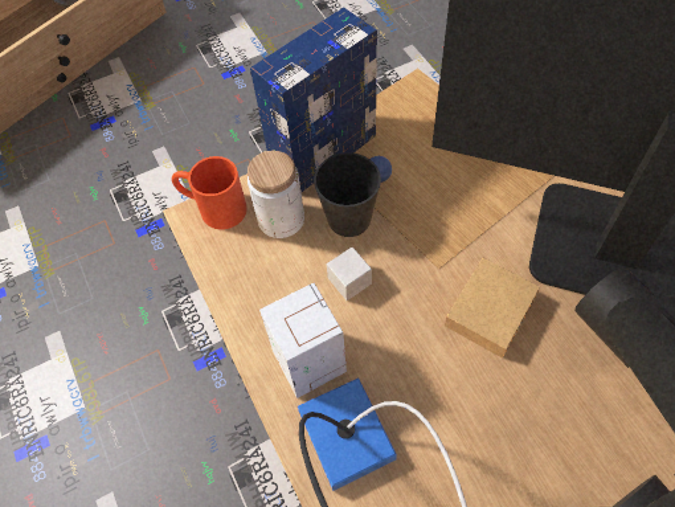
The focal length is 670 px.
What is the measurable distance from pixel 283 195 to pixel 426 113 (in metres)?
0.324

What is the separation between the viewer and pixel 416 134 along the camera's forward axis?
1041mm

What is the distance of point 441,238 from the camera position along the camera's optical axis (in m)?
0.945

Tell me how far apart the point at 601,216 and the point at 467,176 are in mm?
197

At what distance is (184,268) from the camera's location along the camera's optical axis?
64.59 inches

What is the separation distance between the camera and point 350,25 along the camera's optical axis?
2.827 feet

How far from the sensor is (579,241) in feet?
3.030

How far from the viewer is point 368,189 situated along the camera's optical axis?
36.99 inches

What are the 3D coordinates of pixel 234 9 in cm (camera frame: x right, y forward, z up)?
(-32.5, 210.2, 77.3)

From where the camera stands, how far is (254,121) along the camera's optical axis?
1.866m

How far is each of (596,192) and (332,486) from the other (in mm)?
550

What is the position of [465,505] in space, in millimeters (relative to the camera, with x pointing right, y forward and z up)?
(110, 591, -216)

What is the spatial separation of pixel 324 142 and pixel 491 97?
274 millimetres

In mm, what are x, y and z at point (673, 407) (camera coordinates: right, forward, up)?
(271, 545, -123)

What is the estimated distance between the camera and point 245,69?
6.457ft

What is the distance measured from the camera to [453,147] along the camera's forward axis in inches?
33.50
